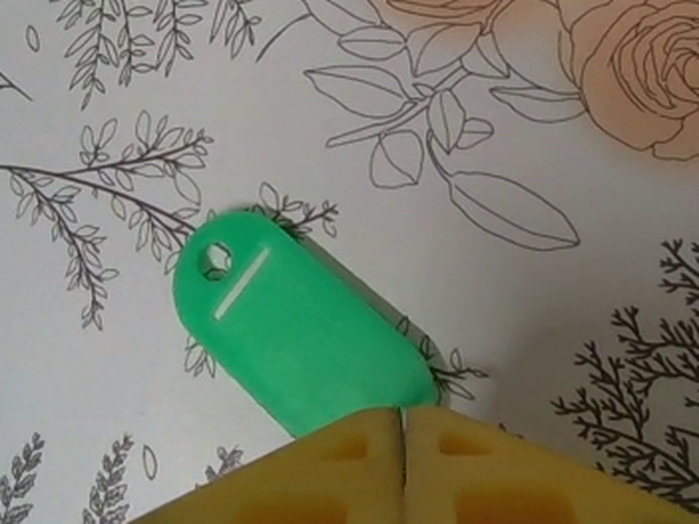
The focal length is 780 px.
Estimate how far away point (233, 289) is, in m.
0.121
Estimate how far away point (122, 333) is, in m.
0.130
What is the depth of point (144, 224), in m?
0.132
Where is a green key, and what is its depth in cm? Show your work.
Pixel: (281, 323)
Opposite edges: (246, 390), (346, 283)
Apparent span = √((346 - 246)² + (390 - 283)²) = 146 px
True span ≈ 2.3 cm
Distance from the camera = focal length · true span / apparent span = 780 · 2.3 / 146 = 12.3 cm
